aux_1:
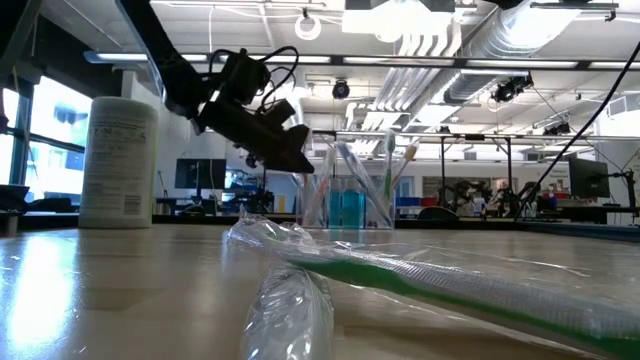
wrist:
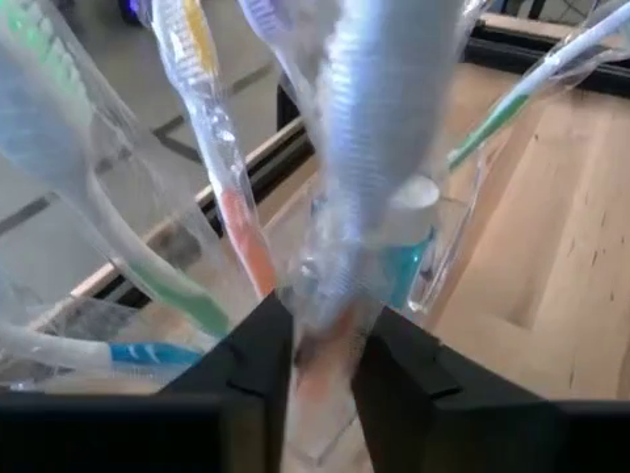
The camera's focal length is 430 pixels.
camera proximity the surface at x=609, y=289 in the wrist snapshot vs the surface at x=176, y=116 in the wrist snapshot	surface at x=609, y=289 in the wrist snapshot
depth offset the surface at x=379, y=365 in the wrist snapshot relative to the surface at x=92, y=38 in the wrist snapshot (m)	-2.611
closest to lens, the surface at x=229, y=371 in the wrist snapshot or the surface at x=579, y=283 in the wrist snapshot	surface at x=229, y=371 in the wrist snapshot
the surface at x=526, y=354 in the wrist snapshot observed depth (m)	0.224
